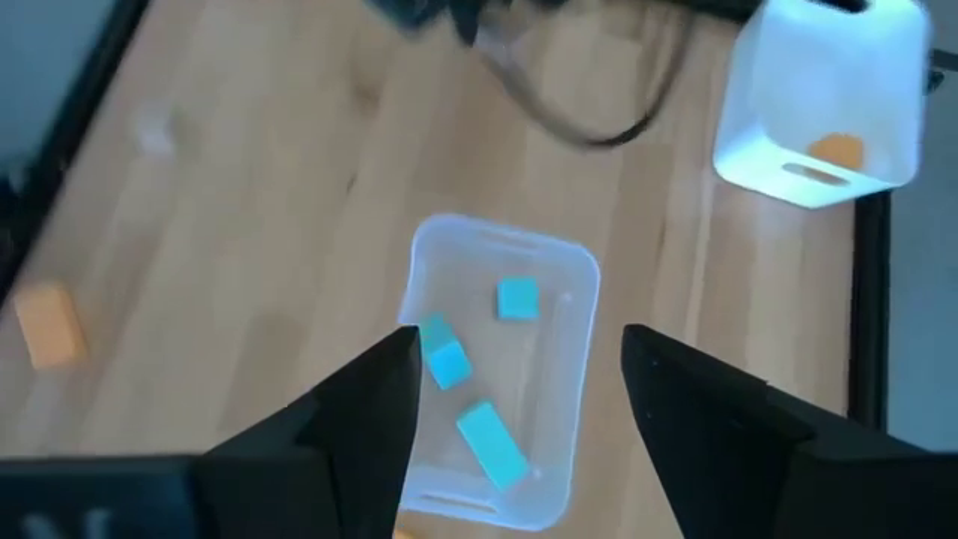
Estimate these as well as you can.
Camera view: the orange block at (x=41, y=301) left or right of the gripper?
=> Going by the photo, left.
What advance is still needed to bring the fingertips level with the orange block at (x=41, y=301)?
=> That'd be 9.6 in.
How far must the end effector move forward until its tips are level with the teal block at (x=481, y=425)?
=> 8.0 in along the approach axis.
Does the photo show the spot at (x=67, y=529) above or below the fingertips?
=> The spot at (x=67, y=529) appears below the fingertips in the photo.
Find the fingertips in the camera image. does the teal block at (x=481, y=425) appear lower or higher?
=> The teal block at (x=481, y=425) is lower in the camera image.
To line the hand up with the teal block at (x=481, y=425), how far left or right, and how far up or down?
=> 0.4 in left and 7.3 in down in the end effector's frame.
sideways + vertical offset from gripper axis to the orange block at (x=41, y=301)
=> The sideways and vertical offset from the gripper's axis to the orange block at (x=41, y=301) is 13.9 in left and 4.0 in down.
